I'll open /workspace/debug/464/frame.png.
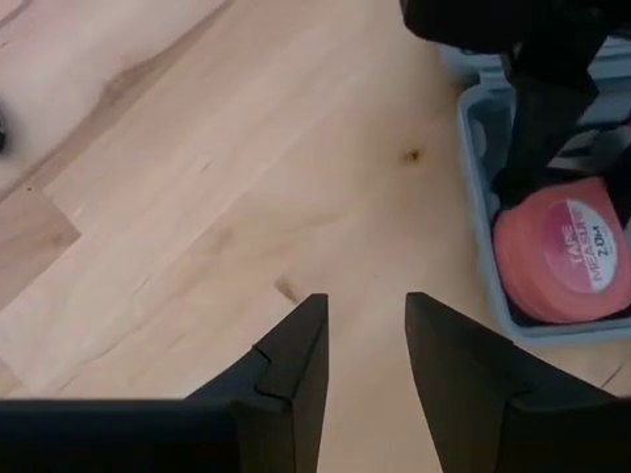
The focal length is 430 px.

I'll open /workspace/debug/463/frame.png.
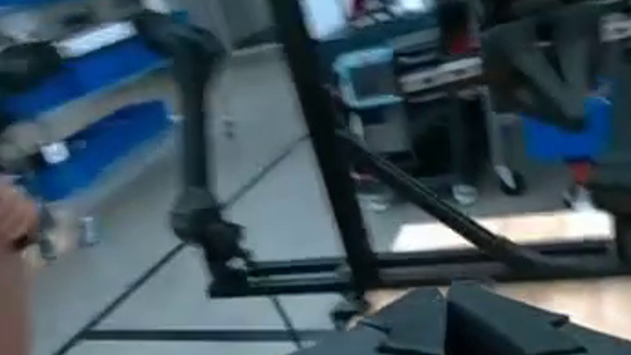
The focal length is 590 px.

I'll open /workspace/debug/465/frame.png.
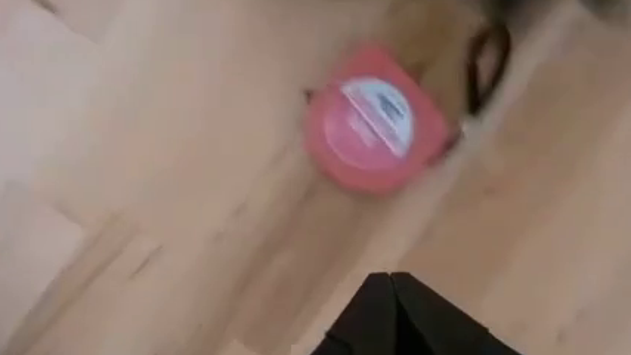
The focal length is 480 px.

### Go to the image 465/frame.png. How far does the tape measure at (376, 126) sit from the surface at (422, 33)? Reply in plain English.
The surface at (422, 33) and the tape measure at (376, 126) sit about 5.6 cm from each other.

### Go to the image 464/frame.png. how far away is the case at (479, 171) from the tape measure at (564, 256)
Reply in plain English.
The distance of the tape measure at (564, 256) from the case at (479, 171) is about 5.6 cm.

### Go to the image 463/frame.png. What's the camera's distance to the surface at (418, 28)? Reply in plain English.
The camera is separated from the surface at (418, 28) by 251.9 cm.

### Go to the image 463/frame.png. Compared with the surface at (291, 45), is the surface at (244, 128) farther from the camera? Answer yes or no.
Yes.

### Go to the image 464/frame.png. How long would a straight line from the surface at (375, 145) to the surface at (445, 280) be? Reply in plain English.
The surface at (375, 145) and the surface at (445, 280) are 8.0 cm apart.

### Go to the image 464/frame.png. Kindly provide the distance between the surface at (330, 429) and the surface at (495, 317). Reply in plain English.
The vector from the surface at (330, 429) to the surface at (495, 317) has a length of 9.6 cm.

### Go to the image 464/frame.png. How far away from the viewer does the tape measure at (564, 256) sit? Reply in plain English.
The estimated depth of the tape measure at (564, 256) from the camera is 18.0 cm.

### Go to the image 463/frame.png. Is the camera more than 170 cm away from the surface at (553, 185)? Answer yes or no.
Yes.

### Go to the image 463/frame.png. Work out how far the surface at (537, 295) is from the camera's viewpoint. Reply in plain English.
The surface at (537, 295) sits 70.3 cm from the camera.

